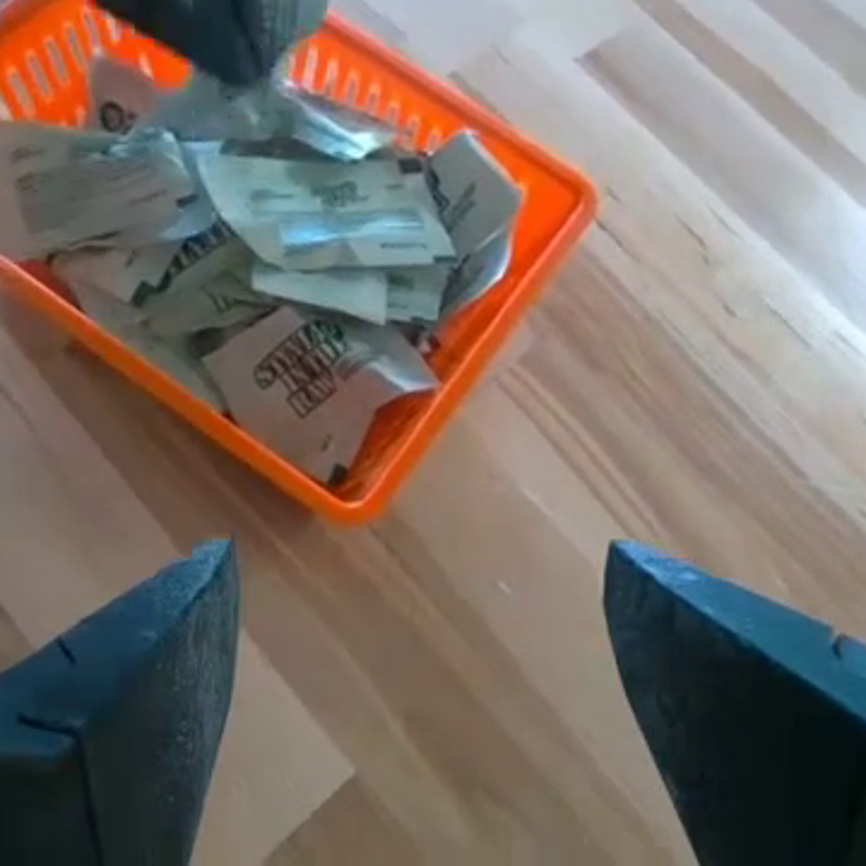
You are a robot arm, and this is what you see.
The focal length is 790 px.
The sideways and vertical offset from the gripper's axis to the orange bin at column 472, row 287 is 1.9 cm right and 2.0 cm up.
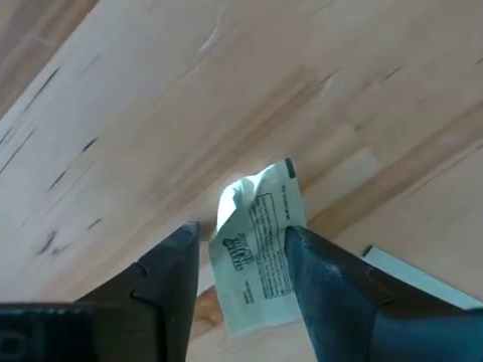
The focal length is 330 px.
The sideways and vertical offset from the gripper's axis to the packet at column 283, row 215 is 0.9 cm right and 1.3 cm up.
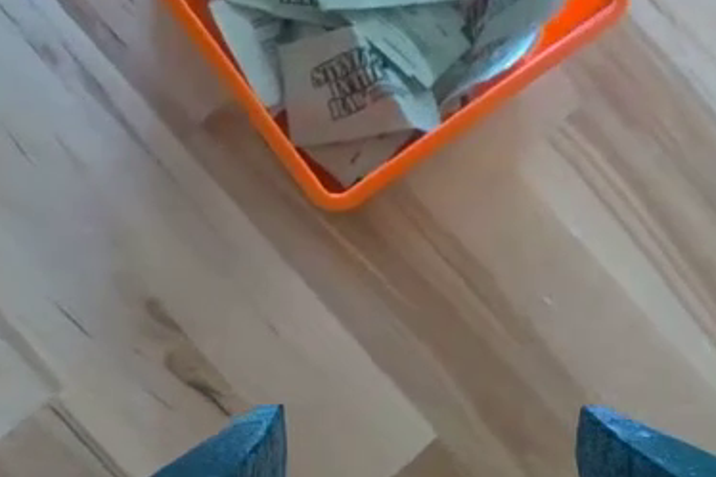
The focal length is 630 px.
The sideways and vertical offset from the gripper's axis to the bin at column 376, row 94 is 1.2 cm left and 5.4 cm up.
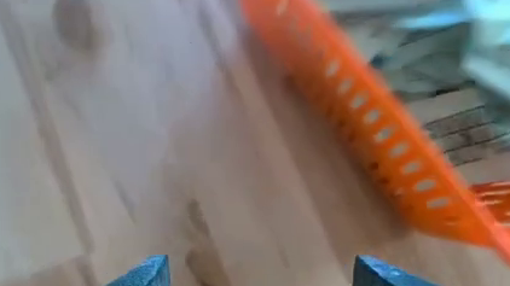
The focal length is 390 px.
The sideways and vertical offset from the gripper's axis to the bin at column 405, row 165 is 4.7 cm right and 2.2 cm up.
